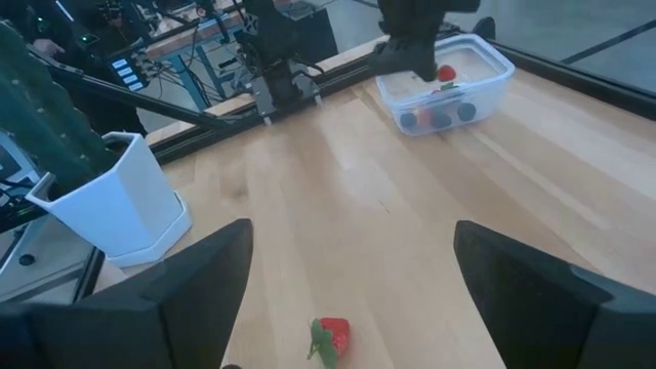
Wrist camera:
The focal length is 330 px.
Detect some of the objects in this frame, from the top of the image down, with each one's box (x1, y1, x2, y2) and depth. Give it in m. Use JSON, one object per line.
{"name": "green cactus", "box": [0, 22, 118, 194], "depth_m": 0.335}
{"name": "clear plastic container", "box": [377, 34, 515, 135], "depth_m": 0.435}
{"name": "blueberry", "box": [457, 102, 477, 122], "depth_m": 0.450}
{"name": "blueberry", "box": [400, 113, 417, 128], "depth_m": 0.461}
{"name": "blueberry", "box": [432, 113, 452, 129], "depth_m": 0.459}
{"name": "white plant pot", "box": [26, 132, 192, 268], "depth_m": 0.397}
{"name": "blueberry", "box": [18, 254, 36, 266], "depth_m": 2.129}
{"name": "red strawberry", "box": [308, 318, 350, 369], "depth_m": 0.270}

